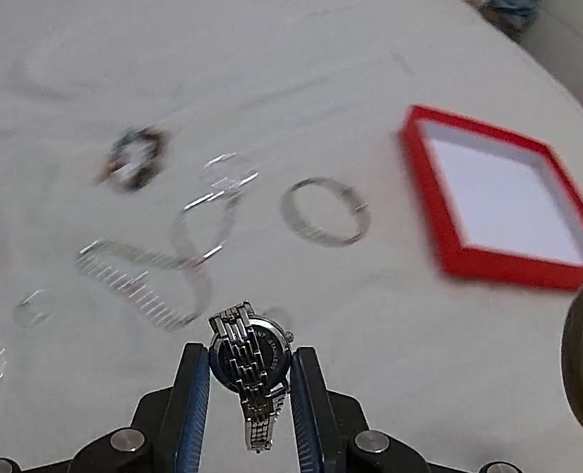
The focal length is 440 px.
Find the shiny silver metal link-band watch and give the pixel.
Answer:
(252,373)

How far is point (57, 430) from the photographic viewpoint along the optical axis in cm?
19.3

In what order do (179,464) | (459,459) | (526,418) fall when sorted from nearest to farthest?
(179,464) → (459,459) → (526,418)

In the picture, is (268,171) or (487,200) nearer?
(268,171)

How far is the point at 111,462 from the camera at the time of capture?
6.4cm

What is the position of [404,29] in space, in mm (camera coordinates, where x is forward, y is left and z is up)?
(770, -230, 407)

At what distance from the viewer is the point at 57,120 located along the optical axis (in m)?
0.357

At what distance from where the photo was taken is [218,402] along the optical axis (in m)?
0.230

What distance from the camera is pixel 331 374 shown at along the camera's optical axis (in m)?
0.259

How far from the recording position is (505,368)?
0.291 metres

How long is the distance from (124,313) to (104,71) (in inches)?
12.31

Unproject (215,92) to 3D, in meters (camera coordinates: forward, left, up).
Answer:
(0.440, 0.079, 0.154)

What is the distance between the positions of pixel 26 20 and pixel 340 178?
1.702 ft

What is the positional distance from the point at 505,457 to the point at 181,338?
0.761 feet

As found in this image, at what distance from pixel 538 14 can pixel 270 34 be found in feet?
5.250

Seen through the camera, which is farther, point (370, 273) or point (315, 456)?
point (370, 273)

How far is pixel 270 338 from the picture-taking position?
11.9 cm

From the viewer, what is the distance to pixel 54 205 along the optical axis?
29.2cm
